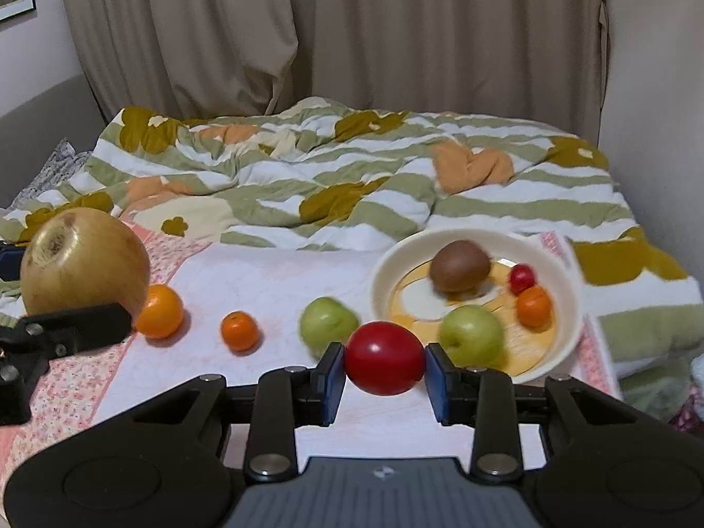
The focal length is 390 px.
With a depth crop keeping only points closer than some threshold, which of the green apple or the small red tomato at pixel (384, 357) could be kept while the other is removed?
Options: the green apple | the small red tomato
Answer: the small red tomato
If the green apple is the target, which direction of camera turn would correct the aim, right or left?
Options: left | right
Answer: right
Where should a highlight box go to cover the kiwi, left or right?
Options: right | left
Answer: right
